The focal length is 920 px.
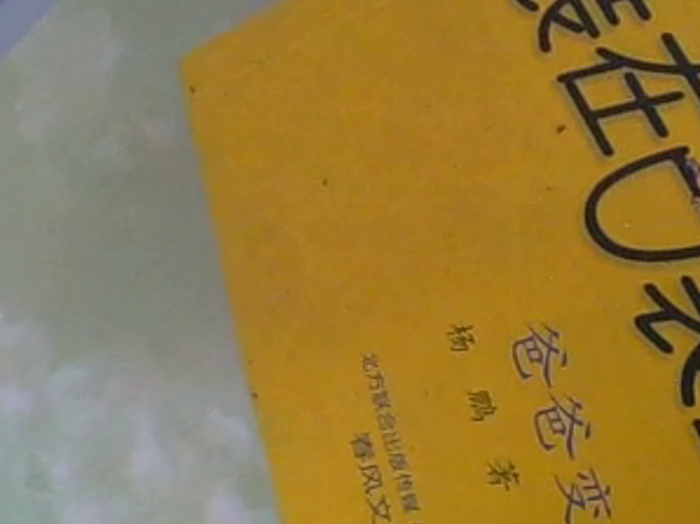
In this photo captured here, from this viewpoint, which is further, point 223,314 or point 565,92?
point 223,314

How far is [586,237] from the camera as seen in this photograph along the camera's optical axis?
10.5cm

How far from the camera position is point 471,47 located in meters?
0.12

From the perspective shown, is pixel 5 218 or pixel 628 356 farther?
pixel 5 218

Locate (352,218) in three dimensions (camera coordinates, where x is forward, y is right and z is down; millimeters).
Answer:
(119, 0, -6)

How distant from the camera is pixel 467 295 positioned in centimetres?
11.1

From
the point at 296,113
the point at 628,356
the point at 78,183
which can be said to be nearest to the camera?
the point at 628,356

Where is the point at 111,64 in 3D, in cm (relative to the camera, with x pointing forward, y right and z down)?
(16.1, -4.2, -3.5)

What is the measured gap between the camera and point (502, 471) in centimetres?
10.6

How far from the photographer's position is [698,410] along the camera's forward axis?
9.7 centimetres

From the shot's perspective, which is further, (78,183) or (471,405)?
(78,183)

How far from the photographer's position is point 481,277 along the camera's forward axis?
11.0cm

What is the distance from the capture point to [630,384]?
10.1 centimetres

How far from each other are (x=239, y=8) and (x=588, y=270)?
76mm

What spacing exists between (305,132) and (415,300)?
0.03 meters

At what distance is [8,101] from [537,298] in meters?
0.12

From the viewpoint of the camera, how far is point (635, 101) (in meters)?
0.10

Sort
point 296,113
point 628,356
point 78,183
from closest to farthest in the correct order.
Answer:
point 628,356 → point 296,113 → point 78,183

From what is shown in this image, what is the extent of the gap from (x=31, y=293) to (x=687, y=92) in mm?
117

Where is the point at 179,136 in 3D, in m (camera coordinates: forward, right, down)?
(0.151, -0.028, -0.021)

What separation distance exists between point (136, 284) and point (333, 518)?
5.8cm

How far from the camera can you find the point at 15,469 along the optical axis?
161mm

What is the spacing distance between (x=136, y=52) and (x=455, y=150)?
0.233 feet
